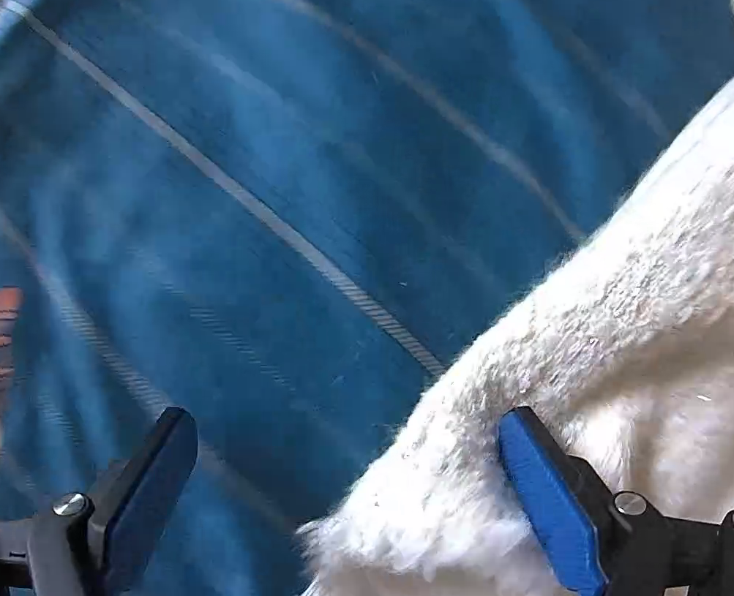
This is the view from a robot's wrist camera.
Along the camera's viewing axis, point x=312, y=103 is 5 inches out.
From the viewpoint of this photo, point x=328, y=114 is 5 inches away.
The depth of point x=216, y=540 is 4 inches.
